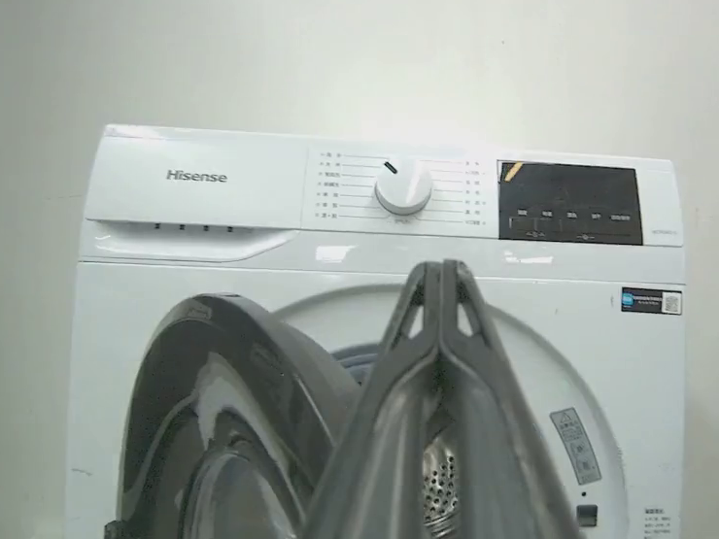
**Question:** Between the surface at 484,119 and the surface at 236,153, which is at greater depth?
**Answer:** The surface at 484,119.

**Question:** How far is the surface at 236,153 from the surface at 709,526 (inches)?
**Answer:** 48.5 in.

**Question:** Is it the case that the surface at 319,245 lies farther from the camera than the surface at 619,98? Write 1 for yes and 0 for no.
**Answer:** 0

**Question:** In this picture, how far from the camera is the surface at 3,453 (inches)?
**Answer:** 42.9 in.

**Question:** what depth is the surface at 101,472 at
I need it in inches.
**Answer:** 19.1 in.

**Question:** Checking: how far is the surface at 709,526 from my camera right now (inches)?
**Answer:** 37.6 in.

